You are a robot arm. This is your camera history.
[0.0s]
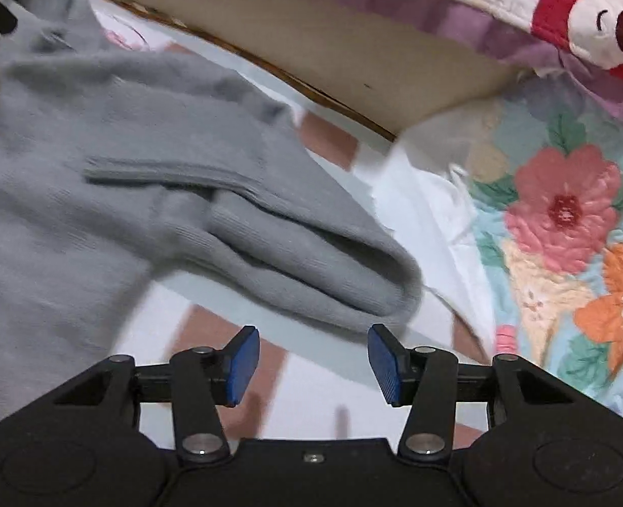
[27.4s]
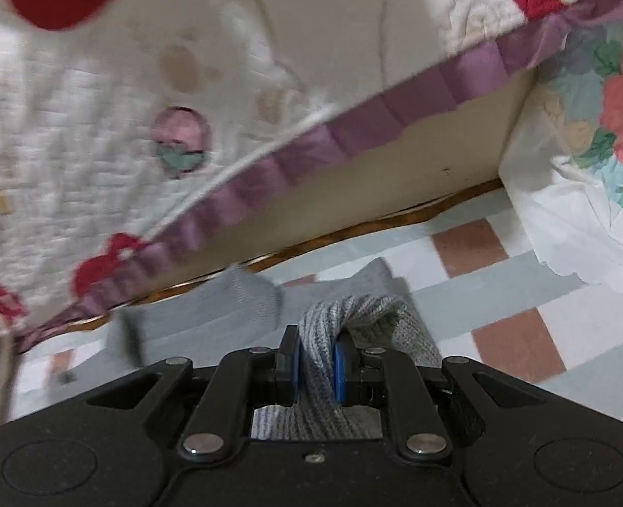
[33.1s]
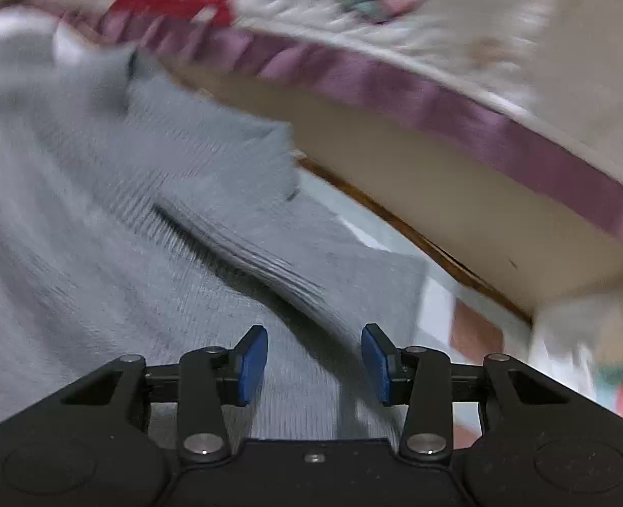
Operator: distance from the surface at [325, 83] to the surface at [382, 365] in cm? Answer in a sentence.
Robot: The surface at [325, 83] and the surface at [382, 365] sit about 26.9 cm from each other.
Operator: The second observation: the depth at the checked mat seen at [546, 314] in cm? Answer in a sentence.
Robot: The camera is separated from the checked mat seen at [546, 314] by 29.1 cm.
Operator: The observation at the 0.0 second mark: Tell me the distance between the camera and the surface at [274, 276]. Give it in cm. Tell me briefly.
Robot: The surface at [274, 276] is at a depth of 24.5 cm.
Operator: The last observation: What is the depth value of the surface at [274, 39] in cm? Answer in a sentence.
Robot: The surface at [274, 39] lies at roughly 30.0 cm from the camera.
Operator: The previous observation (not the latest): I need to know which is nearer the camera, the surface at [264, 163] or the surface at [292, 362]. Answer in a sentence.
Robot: Of the surface at [292, 362] and the surface at [264, 163], the one nearer the lens is the surface at [292, 362].
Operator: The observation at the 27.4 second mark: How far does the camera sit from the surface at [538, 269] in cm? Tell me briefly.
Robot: The depth of the surface at [538, 269] is 32.3 cm.
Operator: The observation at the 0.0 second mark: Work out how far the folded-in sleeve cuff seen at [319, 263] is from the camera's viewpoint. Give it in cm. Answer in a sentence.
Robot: The z-distance from the camera to the folded-in sleeve cuff seen at [319, 263] is 25.0 cm.
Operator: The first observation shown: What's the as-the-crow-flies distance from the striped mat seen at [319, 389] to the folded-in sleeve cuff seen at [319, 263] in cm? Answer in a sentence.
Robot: The distance of the striped mat seen at [319, 389] from the folded-in sleeve cuff seen at [319, 263] is about 8.3 cm.
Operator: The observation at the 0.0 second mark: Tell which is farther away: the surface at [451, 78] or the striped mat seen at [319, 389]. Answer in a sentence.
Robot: Of the surface at [451, 78] and the striped mat seen at [319, 389], the one sitting further away is the surface at [451, 78].
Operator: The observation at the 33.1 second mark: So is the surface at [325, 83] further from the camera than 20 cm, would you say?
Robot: Yes
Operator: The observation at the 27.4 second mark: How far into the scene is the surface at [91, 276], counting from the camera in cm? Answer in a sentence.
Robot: Seen from the camera, the surface at [91, 276] lies at a depth of 47.3 cm.
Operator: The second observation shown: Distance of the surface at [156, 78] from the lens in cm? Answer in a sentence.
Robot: In camera coordinates, the surface at [156, 78] has a depth of 30.5 cm.
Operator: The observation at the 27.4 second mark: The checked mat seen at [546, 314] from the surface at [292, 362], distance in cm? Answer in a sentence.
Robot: From the checked mat seen at [546, 314] to the surface at [292, 362] it is 29.0 cm.
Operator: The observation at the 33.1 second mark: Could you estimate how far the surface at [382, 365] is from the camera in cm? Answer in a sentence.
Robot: Relative to the camera, the surface at [382, 365] sits at a depth of 10.4 cm.
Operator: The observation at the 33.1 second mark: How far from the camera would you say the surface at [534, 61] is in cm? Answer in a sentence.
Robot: The distance from the camera to the surface at [534, 61] is 23.4 cm.
